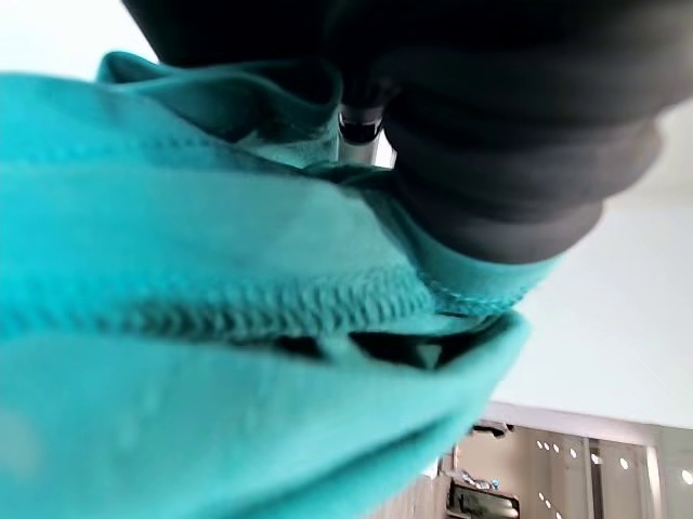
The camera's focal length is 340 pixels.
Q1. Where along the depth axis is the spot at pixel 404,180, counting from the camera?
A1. It's roughly 7.7 cm from the lens.

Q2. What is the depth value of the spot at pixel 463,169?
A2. The camera is 6.5 cm from the spot at pixel 463,169.

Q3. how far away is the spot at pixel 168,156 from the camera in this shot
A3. It's about 6.7 cm away.

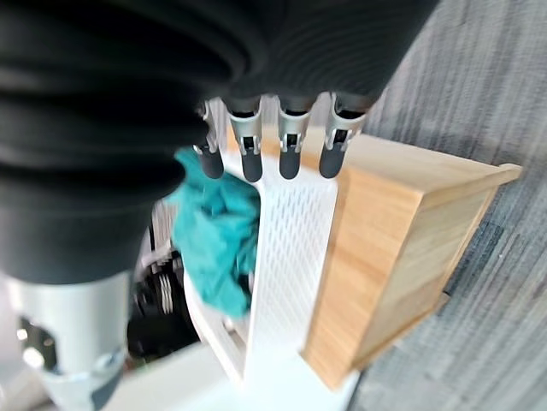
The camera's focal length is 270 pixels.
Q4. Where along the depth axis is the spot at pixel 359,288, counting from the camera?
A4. It's roughly 35.2 cm from the lens.

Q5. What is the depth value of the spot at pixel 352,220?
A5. The camera is 33.7 cm from the spot at pixel 352,220.

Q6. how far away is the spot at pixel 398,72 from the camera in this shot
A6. It's about 60.0 cm away.

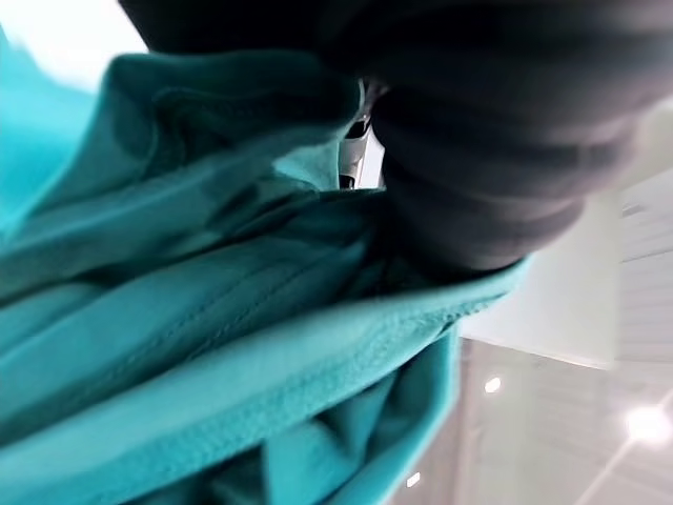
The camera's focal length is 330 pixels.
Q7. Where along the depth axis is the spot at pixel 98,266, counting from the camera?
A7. It's roughly 7.4 cm from the lens.

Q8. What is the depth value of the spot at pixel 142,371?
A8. The camera is 6.5 cm from the spot at pixel 142,371.

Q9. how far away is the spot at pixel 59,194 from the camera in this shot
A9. It's about 6.9 cm away.

